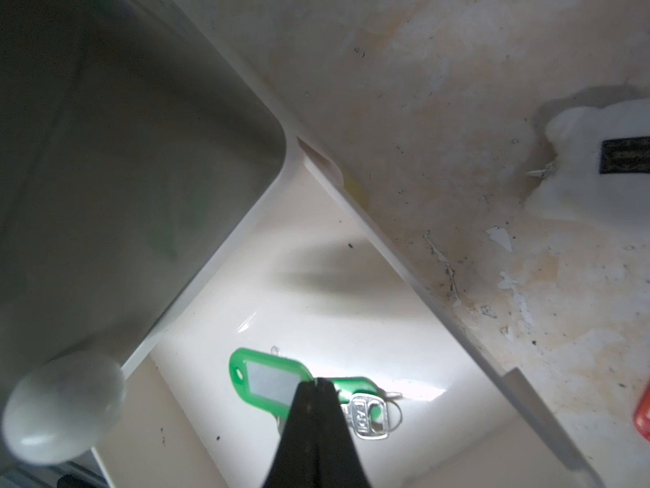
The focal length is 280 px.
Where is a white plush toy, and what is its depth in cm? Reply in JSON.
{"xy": [614, 179], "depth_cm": 14.3}
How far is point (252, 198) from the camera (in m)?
0.091
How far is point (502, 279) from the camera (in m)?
0.194
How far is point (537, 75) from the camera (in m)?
0.186
